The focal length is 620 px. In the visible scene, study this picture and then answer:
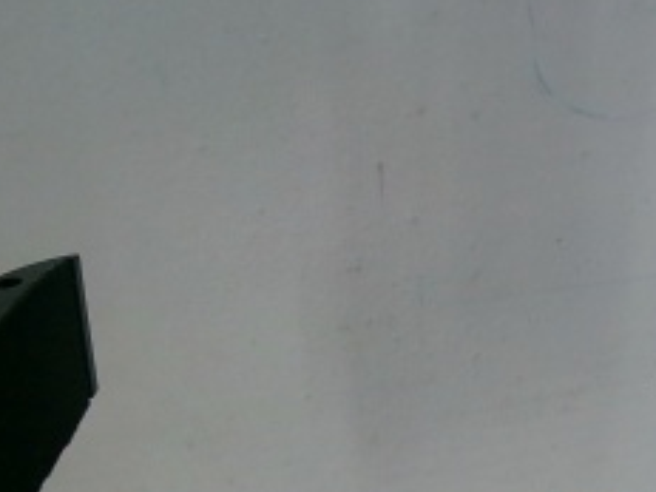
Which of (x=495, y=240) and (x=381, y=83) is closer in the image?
(x=381, y=83)

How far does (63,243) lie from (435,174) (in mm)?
157

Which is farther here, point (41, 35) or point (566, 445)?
point (566, 445)

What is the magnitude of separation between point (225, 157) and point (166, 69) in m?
0.041

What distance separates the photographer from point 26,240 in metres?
0.253

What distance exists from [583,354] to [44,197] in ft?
0.806

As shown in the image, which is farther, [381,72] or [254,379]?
[254,379]

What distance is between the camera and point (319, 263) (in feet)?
0.866

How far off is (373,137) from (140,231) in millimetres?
103

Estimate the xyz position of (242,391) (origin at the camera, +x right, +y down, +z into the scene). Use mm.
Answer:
(-39, 66, 282)

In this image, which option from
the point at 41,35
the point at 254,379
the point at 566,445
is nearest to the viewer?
the point at 41,35

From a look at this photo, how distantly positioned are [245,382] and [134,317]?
0.189 feet

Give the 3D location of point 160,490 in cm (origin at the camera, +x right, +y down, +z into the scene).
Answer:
(-8.1, 11.8, 29.7)

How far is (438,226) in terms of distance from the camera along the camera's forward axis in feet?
0.859

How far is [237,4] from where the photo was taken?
0.228 m

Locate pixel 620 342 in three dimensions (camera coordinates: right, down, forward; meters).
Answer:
(0.133, 0.044, 0.285)

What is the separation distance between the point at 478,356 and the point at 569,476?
8.4 centimetres

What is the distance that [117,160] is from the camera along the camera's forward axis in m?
0.245

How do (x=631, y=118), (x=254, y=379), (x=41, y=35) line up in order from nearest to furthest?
(x=41, y=35) → (x=631, y=118) → (x=254, y=379)

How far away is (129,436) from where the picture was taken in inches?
11.26

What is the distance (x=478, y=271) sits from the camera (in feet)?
0.885

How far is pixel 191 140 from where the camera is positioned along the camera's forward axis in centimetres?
24.4

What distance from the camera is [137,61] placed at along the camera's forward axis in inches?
9.17
